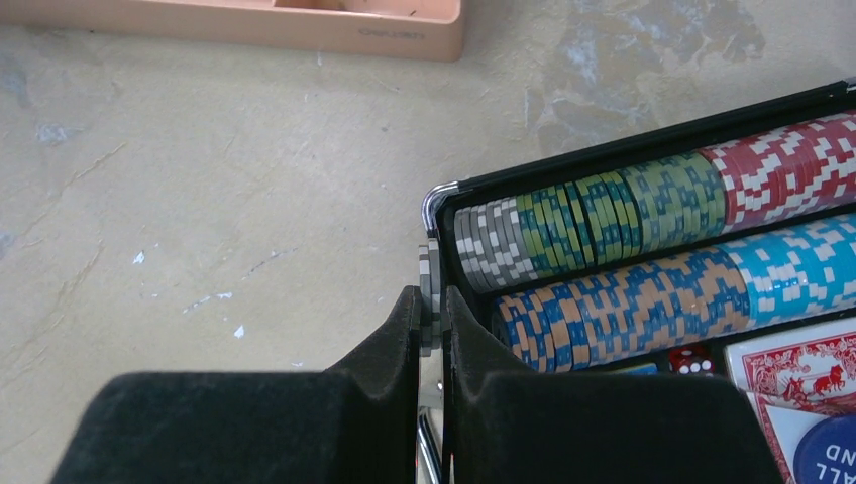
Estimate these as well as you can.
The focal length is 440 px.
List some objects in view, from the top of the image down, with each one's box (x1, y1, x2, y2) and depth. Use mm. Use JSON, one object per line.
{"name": "green poker chip", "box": [601, 172, 633, 258], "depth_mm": 181}
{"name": "green poker chip", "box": [575, 178, 608, 265], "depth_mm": 180}
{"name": "green poker chip", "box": [564, 183, 597, 267], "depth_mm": 182}
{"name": "green poker chip", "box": [548, 185, 585, 270], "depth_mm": 182}
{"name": "green poker chip", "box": [538, 189, 572, 271], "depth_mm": 183}
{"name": "green poker chip", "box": [531, 191, 561, 273], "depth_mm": 183}

